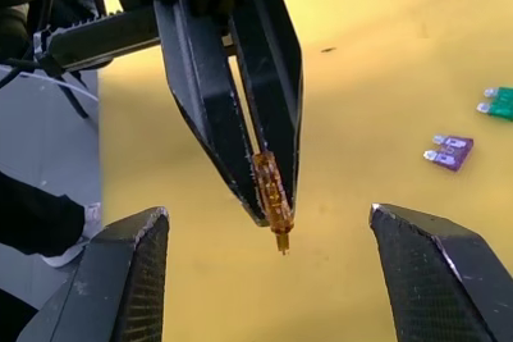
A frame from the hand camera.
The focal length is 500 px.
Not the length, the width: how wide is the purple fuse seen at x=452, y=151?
1.8 cm
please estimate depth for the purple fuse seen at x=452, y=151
24.4 cm
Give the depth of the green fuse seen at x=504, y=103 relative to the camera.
24.8 cm
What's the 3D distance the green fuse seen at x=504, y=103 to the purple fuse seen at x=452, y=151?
3.8 cm
